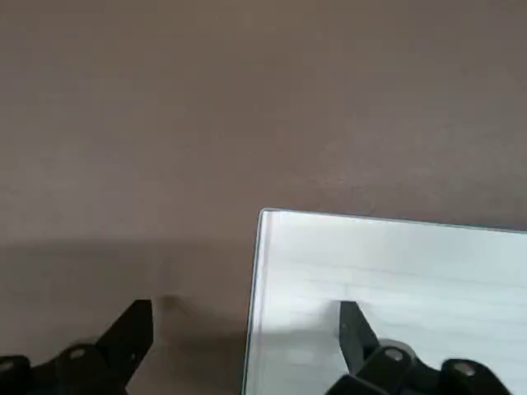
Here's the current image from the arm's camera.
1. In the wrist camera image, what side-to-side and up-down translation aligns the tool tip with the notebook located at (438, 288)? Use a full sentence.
Centering the claw on the notebook located at (438, 288) means moving it 8.8 cm right and 1.2 cm up.
